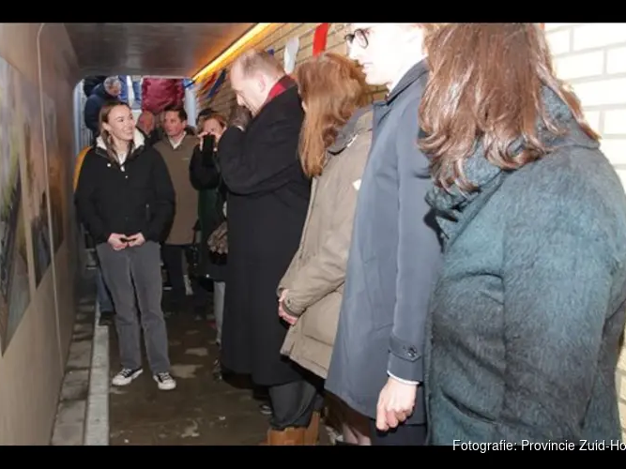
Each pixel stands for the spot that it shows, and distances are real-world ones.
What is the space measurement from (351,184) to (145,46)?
756 cm

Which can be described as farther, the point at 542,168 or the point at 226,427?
the point at 226,427

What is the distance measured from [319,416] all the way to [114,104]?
227cm

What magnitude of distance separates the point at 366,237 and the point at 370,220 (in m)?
0.05

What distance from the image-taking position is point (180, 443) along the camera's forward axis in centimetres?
335

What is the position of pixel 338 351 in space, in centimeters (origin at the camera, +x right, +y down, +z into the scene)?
(8, 37, 188)

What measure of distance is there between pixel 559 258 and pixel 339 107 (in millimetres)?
1481

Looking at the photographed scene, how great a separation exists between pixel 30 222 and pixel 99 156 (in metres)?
0.86

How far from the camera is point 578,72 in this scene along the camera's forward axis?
184cm

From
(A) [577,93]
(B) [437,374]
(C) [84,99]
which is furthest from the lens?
(C) [84,99]

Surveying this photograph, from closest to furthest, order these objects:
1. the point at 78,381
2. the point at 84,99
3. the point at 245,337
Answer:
the point at 245,337 → the point at 78,381 → the point at 84,99

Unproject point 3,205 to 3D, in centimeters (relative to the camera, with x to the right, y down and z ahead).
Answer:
(-123, -11, 239)

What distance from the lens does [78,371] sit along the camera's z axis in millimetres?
4420

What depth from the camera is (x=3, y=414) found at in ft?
7.13

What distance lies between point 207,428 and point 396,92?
254 cm

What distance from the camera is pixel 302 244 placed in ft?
8.01

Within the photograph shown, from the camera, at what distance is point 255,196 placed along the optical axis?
9.08ft

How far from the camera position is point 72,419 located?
12.0 feet

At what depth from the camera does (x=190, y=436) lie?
3.44m

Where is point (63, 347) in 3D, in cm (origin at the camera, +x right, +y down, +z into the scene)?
(-186, 84, 446)

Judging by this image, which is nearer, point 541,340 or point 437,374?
point 541,340

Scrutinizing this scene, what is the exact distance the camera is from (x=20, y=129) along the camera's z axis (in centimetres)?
296

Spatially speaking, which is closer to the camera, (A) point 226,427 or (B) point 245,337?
(B) point 245,337
